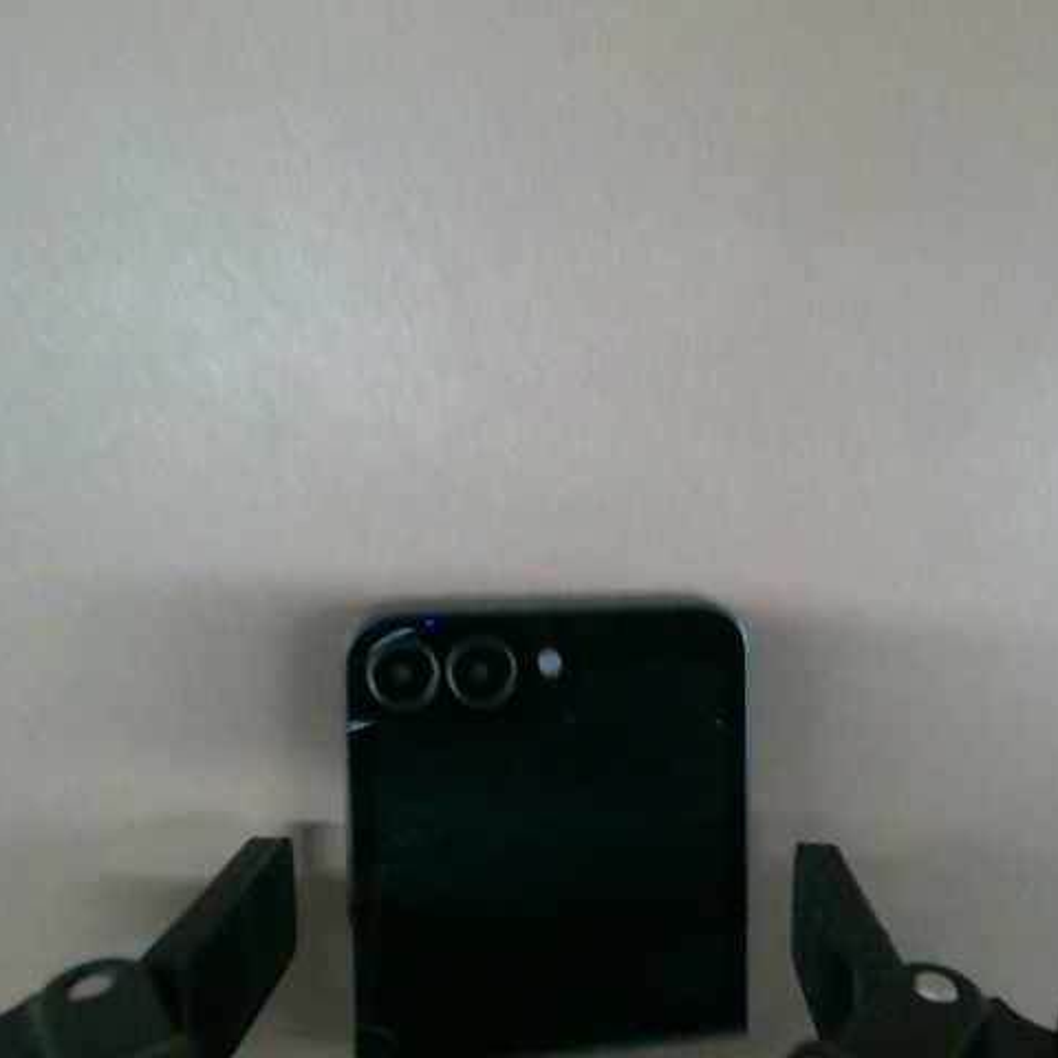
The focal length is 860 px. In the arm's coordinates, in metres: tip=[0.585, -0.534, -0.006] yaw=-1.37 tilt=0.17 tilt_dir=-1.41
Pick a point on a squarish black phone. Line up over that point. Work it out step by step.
Squarish black phone: at (547, 840)
Where the gripper would land: (546, 861)
Gap right in the picture ≈ -0.002 m
Gap up in the picture ≈ 0.013 m
Picture right, in the arm's axes = (cos(yaw), sin(yaw)) = (cos(-1.37), sin(-1.37)) = (0.199, -0.980)
Picture up, in the arm's axes = (-sin(yaw), cos(yaw)) = (0.980, 0.199)
Move = gap right × picture right + gap up × picture up = -0.002 × (0.199, -0.980) + 0.013 × (0.980, 0.199) = (0.012, 0.005) m
Target = tip + move = (0.585, -0.534) + (0.012, 0.005) = (0.597, -0.529) m
Distance to move = √(0.012² + 0.005²) = 0.013 m
Lined up already (within 0.02 m)? 0.013 < 0.02, so yes
